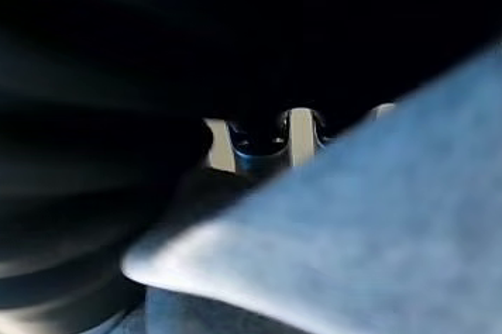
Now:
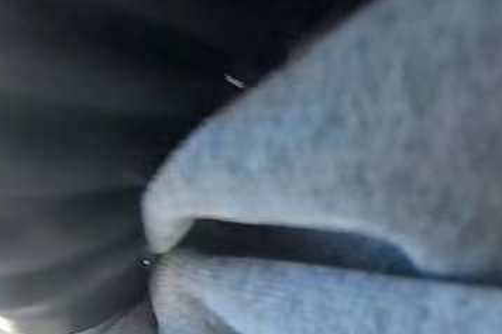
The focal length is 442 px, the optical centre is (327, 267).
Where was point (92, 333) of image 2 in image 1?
on the gripper
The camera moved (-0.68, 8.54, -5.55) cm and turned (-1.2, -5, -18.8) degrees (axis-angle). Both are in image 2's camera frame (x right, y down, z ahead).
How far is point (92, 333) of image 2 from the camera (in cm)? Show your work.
In image 1: it moves with the camera, so can't triangulate
Depth by eye ≈ 8.8 cm
